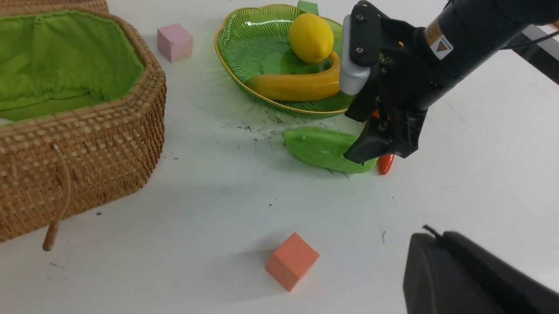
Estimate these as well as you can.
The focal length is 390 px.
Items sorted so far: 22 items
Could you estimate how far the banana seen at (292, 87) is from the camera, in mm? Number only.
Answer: 535
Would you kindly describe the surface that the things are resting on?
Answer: They are resting on a plain, light grey surface.
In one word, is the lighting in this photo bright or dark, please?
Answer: Bright
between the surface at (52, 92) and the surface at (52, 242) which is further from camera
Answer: surface at (52, 92)
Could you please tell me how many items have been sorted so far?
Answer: 22 items
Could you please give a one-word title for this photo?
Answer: Sorting
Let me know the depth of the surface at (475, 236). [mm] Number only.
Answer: 495
